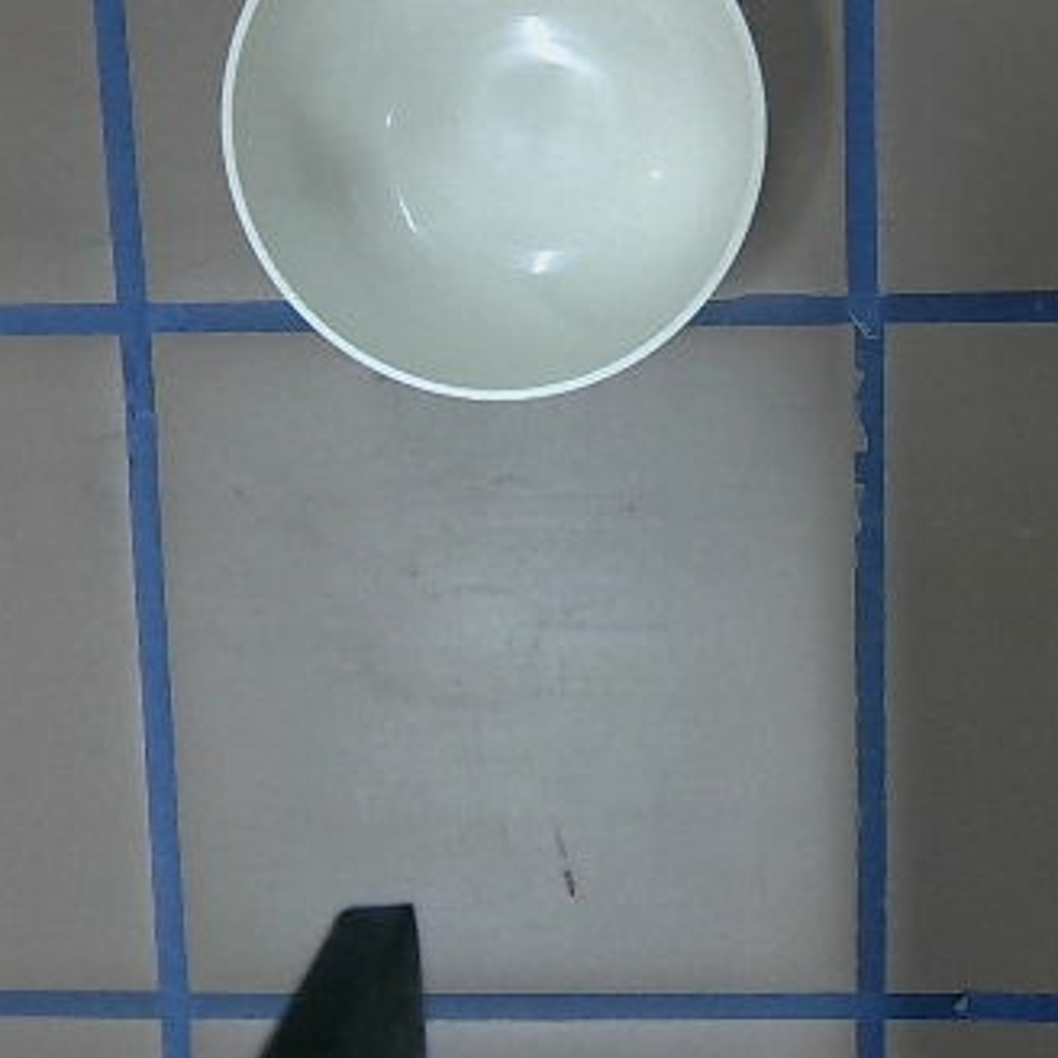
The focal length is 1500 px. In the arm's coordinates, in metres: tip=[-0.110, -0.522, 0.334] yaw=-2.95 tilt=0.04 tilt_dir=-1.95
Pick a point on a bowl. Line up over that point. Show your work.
Bowl: at (498, 98)
Where the gripper would land: (775, 487)
Offset right in the picture: about -0.088 m
Offset up in the picture: about 0.129 m
Picture right, in the arm's axes = (cos(yaw), sin(yaw)) = (cos(-2.95), sin(-2.95)) = (-0.982, -0.190)
Picture up, in the arm's axes = (-sin(yaw), cos(yaw)) = (0.190, -0.982)
Move = offset right * picture right + offset up * picture up = -0.088 * (-0.982, -0.190) + 0.129 * (0.190, -0.982) = (0.111, -0.110) m
New position = tip + move = (-0.110, -0.522) + (0.111, -0.110) = (0.001, -0.632) m
Length of the move = sqrt(0.111^2 + (-0.110)^2) = 0.156 m
Already lined up (within 0.02 m)? 0.156 >= 0.02, so no
